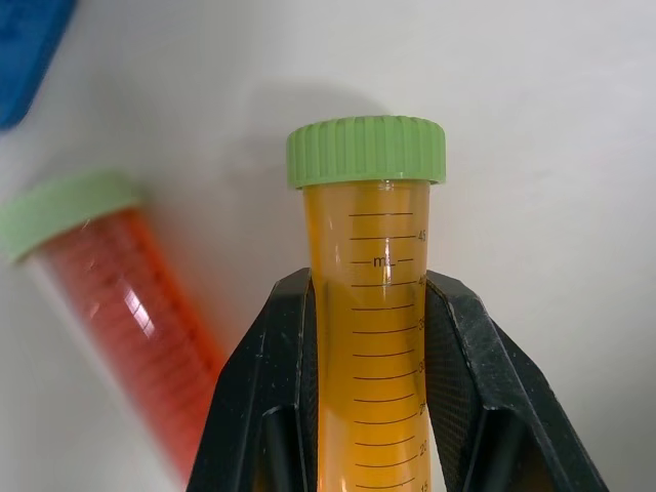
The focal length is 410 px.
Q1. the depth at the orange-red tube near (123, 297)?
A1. About 4.2 in

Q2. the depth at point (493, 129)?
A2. About 3.9 in

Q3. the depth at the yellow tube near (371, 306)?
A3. About 3.3 in

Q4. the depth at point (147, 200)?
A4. About 4.7 in

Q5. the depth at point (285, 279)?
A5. About 3.6 in

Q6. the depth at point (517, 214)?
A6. About 4.0 in

